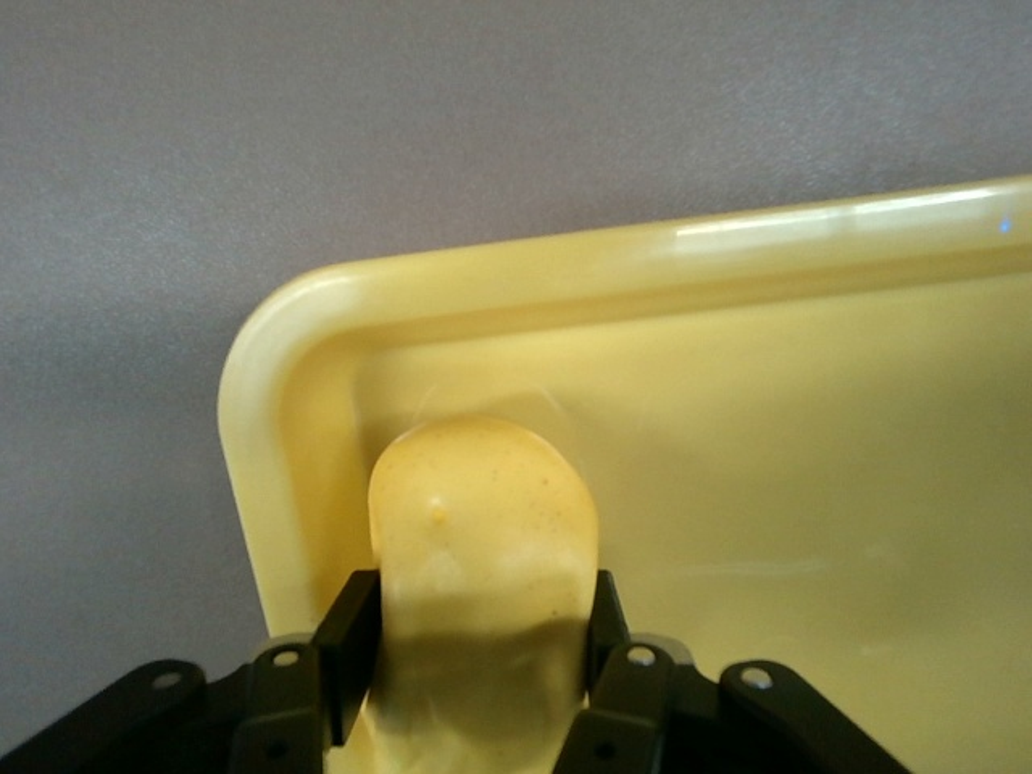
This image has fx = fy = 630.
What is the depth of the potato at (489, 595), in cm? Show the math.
True span ≈ 4.6 cm
Edge pixels: (381, 593), (594, 597)
Span in the image = √((594 − 381)² + (597 − 593)²) = 213 px
Depth = focal length × true span / span in the image = 630 × 4.6 / 213 = 13.6 cm
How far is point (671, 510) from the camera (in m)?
0.184
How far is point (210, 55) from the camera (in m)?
0.158
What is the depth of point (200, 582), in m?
0.189
